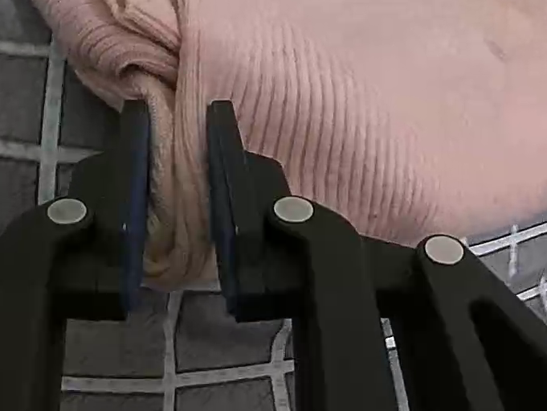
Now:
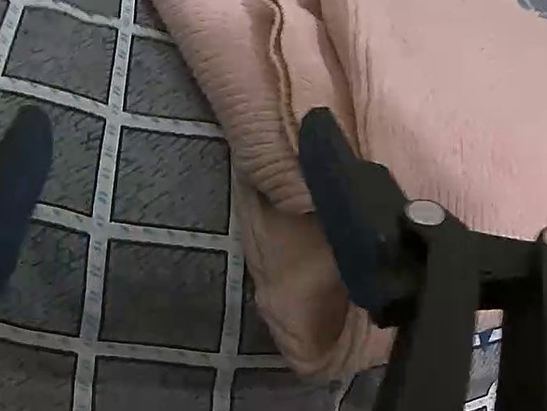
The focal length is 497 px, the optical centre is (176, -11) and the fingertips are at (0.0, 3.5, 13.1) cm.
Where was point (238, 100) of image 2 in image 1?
[66, 21]
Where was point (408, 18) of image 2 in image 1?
out of view
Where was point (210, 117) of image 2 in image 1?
[35, 38]
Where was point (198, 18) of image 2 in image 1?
out of view
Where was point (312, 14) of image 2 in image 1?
out of view
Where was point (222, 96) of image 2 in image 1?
[52, 17]
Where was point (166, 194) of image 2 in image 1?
out of view
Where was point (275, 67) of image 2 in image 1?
out of view
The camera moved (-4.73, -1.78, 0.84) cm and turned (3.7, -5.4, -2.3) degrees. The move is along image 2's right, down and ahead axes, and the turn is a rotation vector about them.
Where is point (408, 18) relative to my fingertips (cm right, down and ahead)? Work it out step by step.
In image 1: out of view, so can't triangulate
Depth by eye: about 19.4 cm
Right of the camera: about 9.8 cm
Down from the camera: about 1.2 cm
Offset = (right, down, depth) - fingertips = (9.8, 1.2, 19.4) - (0.0, 3.5, 13.1) = (9.8, -2.3, 6.3) cm
Between the fingers? no
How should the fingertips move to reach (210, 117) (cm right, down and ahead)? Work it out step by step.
In image 1: (35, 38)
Lens distortion: small
With the camera's turn undone = (35, 38) rotated by (-3.7, 5.4, 2.3) degrees = (81, 65)
Disparity in x = 81 - 210 = -129 px
Pixels from centre = 81 - 176 = -95 px
Depth = (focal length * move right - pixels from centre * move ahead) / disparity = (497 * (-4.73) - (-95) * 0.84) / (-129) = (-2350.81 - (-79.8)) / (-129) = -2271.01 / (-129) = 17.6 cm
Right of the camera = (x - centre x) * depth / focal length = (210 - 176) * 17.6 / 497 = 1.2 cm
Down from the camera = (y - centre y) * depth / focal length = (117 - (-11)) * 17.6 / 497 = 4.5 cm
Offset = (right, down, depth) - fingertips = (1.2, 4.5, 17.6) - (0.0, 3.5, 13.1) = (1.2, 1.0, 4.5) cm
Between the fingers? no
